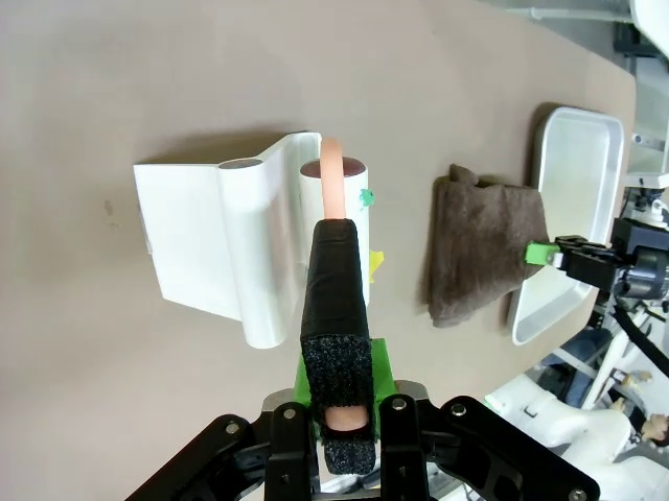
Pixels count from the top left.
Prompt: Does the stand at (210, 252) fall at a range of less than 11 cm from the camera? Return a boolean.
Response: False

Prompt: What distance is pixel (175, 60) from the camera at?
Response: 21 cm.

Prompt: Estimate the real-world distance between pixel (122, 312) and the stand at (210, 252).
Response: 10 cm.

